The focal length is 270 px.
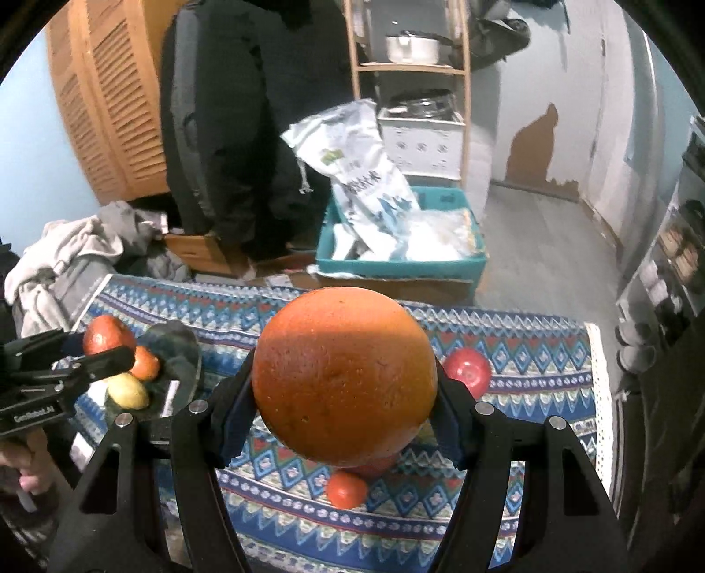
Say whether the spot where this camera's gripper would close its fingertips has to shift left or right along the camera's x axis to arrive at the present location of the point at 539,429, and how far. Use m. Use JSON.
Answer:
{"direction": "right", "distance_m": 0.062}

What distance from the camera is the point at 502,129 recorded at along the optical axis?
1102mm

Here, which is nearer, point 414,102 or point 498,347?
point 498,347

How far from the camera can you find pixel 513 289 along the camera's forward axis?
84.5 cm

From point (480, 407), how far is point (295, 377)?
58 millimetres

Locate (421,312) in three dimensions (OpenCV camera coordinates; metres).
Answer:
(0.117, 0.040, 0.386)

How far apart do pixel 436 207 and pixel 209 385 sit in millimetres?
652

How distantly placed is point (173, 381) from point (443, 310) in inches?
17.75

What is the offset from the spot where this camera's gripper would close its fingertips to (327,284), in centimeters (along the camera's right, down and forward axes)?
(-3.1, -3.9, 45.4)

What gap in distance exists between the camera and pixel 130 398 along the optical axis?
316 mm

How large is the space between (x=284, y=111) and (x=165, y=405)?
614mm

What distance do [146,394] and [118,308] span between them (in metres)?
0.297

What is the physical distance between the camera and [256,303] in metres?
0.439

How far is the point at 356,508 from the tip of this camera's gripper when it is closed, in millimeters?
247

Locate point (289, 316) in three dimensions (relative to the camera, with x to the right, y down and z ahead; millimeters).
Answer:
(-17, 10, 88)

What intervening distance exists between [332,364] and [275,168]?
657 millimetres

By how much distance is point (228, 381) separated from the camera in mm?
85

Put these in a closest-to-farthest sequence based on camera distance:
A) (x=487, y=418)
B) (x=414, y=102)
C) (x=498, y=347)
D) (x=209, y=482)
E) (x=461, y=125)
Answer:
(x=209, y=482) < (x=487, y=418) < (x=498, y=347) < (x=461, y=125) < (x=414, y=102)

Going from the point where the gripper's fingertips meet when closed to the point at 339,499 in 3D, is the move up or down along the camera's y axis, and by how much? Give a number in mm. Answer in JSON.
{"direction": "down", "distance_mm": 189}

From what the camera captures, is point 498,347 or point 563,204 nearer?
point 498,347

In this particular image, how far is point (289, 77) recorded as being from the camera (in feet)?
1.500

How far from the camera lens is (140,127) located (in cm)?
57.3

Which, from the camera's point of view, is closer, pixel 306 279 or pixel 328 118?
pixel 328 118

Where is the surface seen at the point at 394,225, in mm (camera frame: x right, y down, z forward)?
(112, -128, 561)

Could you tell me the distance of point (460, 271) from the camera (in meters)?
0.505

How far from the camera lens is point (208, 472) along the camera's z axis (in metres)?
0.048

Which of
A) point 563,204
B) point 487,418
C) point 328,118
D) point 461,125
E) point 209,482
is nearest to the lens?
point 209,482
